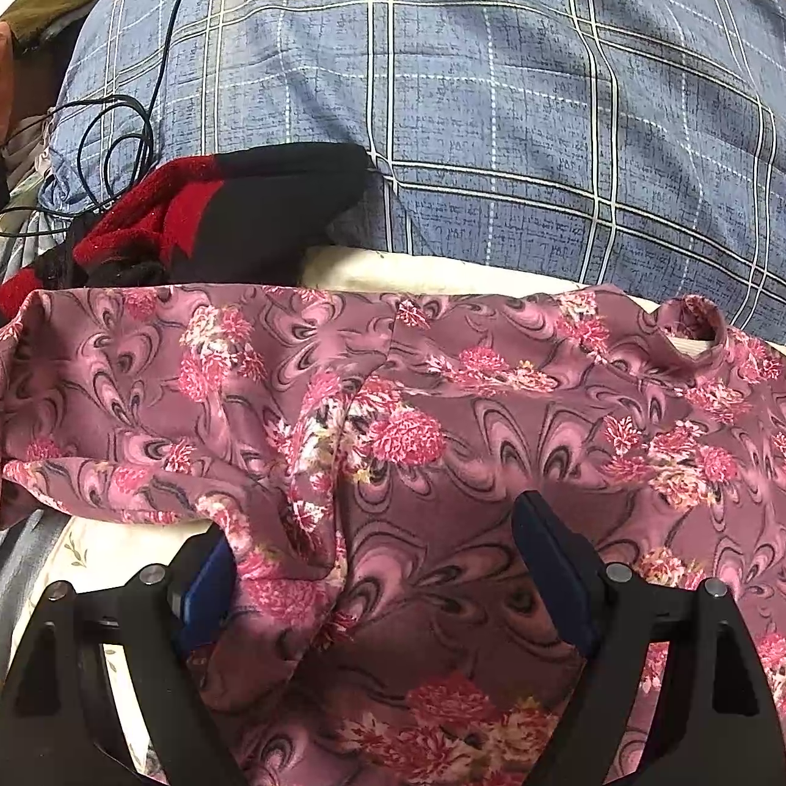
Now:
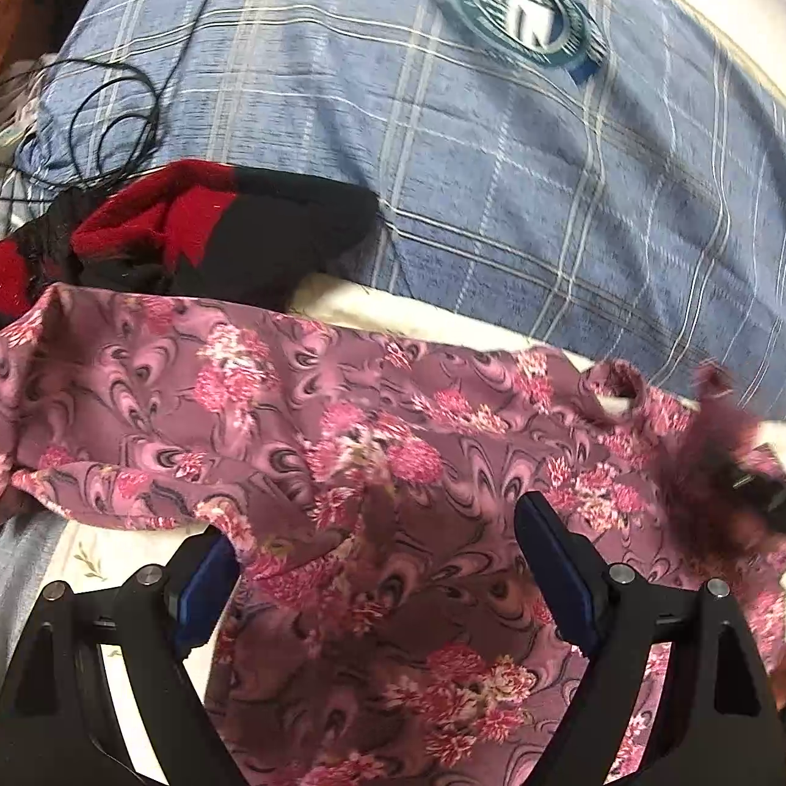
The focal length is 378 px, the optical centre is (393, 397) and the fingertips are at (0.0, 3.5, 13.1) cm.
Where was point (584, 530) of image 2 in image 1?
[656, 509]
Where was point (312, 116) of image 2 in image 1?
[289, 91]
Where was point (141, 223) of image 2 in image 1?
[138, 226]
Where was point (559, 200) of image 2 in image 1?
[573, 116]
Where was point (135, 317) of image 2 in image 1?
[115, 305]
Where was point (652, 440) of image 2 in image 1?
[743, 390]
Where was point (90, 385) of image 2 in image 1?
[76, 379]
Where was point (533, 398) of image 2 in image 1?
[584, 345]
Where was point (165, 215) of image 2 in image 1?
[162, 216]
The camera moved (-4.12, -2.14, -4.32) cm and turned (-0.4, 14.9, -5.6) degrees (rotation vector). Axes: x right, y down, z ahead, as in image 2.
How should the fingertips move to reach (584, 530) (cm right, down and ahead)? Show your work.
Same point in image 1: (656, 509)
Lens distortion: too large to triangulate
Estimated depth ≈ 17.9 cm
Right of the camera ≈ 10.5 cm
Down from the camera ≈ 7.3 cm
Offset = (right, down, depth) − fingertips = (10.5, 7.3, 17.9) − (0.0, 3.5, 13.1) = (10.5, 3.8, 4.8) cm
Would the fingertips close on that exact spot? no
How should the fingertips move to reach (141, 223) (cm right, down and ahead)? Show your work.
Same point in image 1: (138, 226)
Lens distortion: too large to triangulate
Estimated depth ≈ 19.2 cm
Right of the camera ≈ -16.8 cm
Down from the camera ≈ -11.7 cm
Offset = (right, down, depth) − fingertips = (-16.8, -11.7, 19.2) − (0.0, 3.5, 13.1) = (-16.8, -15.2, 6.1) cm
Would the fingertips close on that exact spot? no
